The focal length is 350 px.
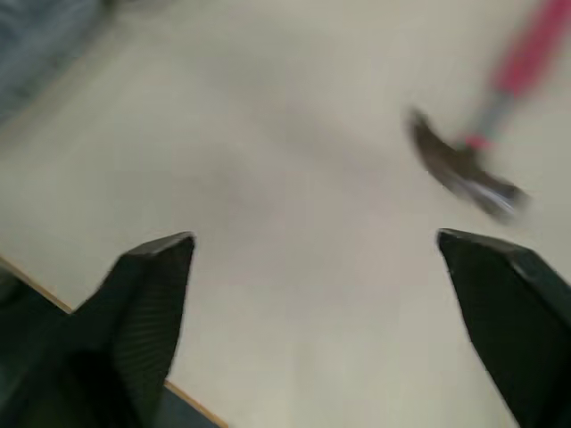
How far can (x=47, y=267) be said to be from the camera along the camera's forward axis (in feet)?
0.56

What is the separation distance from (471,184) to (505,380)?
0.14 meters

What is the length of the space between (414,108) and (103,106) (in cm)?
18.1

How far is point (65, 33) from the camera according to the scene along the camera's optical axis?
0.651 feet

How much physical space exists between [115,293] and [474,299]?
7.7 cm

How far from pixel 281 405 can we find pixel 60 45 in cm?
22.2

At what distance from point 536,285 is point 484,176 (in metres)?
0.14

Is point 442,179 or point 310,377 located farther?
point 442,179

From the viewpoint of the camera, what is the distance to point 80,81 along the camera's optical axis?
0.20 meters

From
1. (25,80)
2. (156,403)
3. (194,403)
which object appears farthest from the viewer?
(25,80)

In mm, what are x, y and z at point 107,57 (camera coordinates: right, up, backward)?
(-107, 93, -207)

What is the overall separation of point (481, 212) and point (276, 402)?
0.465 ft

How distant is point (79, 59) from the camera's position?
8.00 inches

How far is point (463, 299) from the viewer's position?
0.09 metres

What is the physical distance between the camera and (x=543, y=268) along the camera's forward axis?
6.8 cm

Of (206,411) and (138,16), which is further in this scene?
(138,16)

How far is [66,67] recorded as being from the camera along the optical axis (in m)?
0.20

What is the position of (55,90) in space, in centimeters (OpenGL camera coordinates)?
(-13.0, 6.9, -19.4)

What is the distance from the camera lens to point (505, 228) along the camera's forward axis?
18.4cm

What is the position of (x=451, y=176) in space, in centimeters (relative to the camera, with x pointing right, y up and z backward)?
(9.0, 2.0, -19.1)

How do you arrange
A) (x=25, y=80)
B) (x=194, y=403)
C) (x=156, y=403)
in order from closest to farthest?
(x=156, y=403)
(x=194, y=403)
(x=25, y=80)

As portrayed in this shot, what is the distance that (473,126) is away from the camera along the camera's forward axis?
0.21 metres

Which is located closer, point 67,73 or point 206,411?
point 206,411
